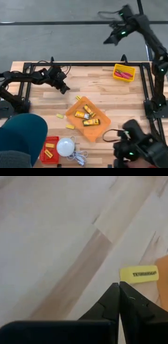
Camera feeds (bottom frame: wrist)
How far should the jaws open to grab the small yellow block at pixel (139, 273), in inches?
0.9 inches
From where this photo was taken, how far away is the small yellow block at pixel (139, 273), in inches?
8.2 inches
